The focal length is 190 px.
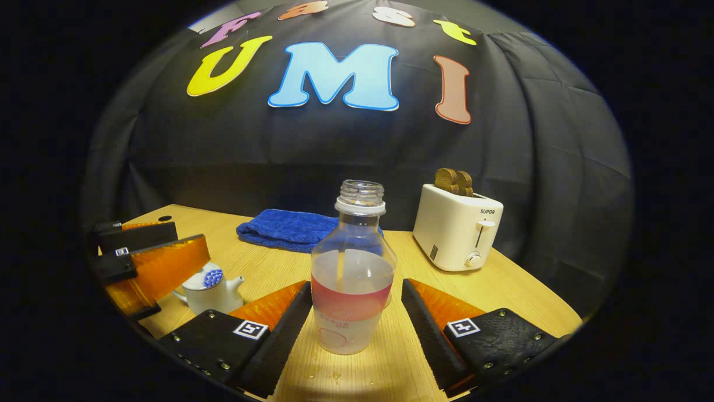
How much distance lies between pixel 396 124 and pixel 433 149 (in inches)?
5.32

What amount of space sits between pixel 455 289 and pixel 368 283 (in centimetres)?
24.8

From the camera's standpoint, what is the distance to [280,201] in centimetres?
48.3

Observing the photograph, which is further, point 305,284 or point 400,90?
point 400,90

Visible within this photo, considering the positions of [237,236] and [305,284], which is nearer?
[305,284]

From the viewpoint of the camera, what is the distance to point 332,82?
0.407m

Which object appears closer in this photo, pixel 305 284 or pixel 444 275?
pixel 305 284

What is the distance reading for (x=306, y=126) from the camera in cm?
43.3

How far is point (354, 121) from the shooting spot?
1.447 ft

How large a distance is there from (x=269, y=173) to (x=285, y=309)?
44.9 centimetres

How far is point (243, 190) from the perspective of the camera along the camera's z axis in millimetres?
467

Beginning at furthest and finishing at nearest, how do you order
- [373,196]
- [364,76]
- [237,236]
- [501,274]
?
[364,76], [237,236], [501,274], [373,196]

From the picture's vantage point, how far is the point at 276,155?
446mm

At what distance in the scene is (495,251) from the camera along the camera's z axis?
0.368m

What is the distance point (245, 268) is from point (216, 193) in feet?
1.216

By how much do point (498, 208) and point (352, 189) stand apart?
29.9 centimetres

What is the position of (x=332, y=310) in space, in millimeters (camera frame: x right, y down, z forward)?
(-16, 80, 98)

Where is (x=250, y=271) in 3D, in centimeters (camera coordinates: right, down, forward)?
(-17.8, 13.2, 24.9)

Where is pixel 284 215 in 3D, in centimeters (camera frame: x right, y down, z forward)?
(-18.8, 4.1, 45.0)

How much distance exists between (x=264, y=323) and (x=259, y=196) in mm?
475

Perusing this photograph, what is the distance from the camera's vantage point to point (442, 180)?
372mm

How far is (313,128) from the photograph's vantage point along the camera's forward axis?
0.436 m

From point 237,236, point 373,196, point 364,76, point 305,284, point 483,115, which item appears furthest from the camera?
point 483,115
